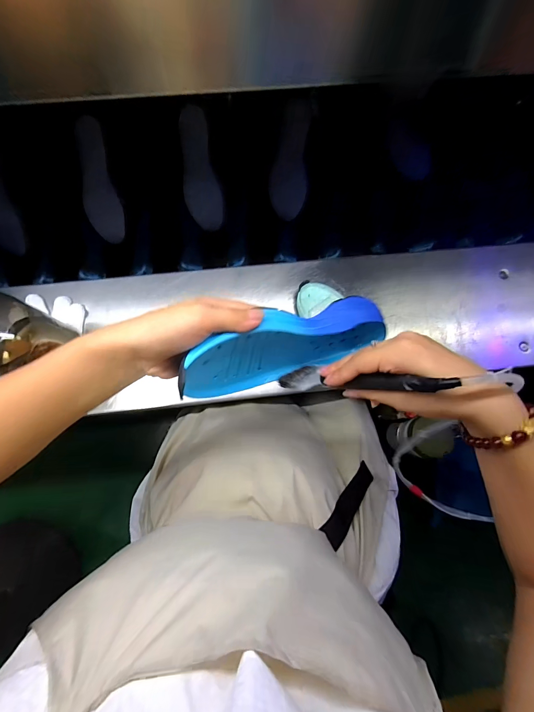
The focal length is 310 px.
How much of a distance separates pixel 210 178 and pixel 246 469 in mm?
538

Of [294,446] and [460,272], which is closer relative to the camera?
[294,446]

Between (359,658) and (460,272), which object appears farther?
(460,272)

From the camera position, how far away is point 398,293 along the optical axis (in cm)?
56.1

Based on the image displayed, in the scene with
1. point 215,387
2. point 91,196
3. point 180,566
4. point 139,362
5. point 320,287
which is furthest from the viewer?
point 91,196

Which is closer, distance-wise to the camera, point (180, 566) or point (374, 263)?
point (180, 566)

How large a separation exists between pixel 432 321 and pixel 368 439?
0.240m

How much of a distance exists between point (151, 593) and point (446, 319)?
574 millimetres

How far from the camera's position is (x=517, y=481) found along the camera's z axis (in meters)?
0.239

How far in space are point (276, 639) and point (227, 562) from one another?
6.2 cm

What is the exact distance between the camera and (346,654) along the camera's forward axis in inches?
6.35

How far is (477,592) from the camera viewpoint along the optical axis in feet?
2.124

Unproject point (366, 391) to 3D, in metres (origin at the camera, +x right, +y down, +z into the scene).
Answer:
(0.087, 0.031, 0.272)

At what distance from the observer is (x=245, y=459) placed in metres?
0.390

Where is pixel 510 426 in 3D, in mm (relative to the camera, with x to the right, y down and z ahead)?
(171, 50, 218)

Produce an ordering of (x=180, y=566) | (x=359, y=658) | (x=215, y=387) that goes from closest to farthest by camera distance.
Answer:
(x=359, y=658)
(x=180, y=566)
(x=215, y=387)

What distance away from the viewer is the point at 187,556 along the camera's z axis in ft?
0.701

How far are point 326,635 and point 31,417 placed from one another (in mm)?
240

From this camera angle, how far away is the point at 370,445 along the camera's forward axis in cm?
52.4

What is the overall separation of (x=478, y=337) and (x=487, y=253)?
0.168m

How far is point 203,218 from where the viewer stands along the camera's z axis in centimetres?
60.9

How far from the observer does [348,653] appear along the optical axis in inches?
6.39

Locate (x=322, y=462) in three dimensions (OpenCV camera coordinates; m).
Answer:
(0.078, 0.151, 0.438)
